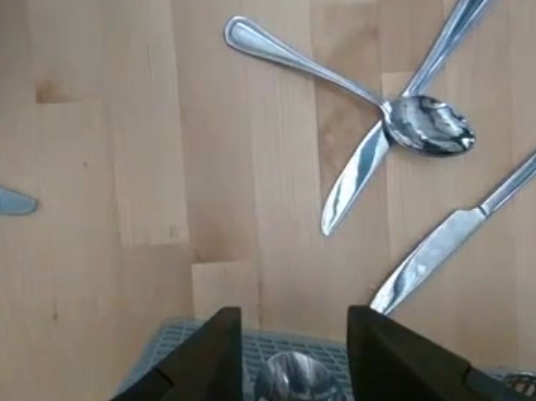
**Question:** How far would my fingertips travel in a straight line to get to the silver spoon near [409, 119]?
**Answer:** 0.256 m

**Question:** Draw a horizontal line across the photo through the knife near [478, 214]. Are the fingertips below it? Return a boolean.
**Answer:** true

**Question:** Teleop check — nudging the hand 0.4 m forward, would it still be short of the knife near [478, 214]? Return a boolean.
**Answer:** false

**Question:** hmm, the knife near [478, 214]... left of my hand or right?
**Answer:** right

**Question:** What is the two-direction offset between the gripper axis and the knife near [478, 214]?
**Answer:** right: 0.152 m, then down: 0.042 m

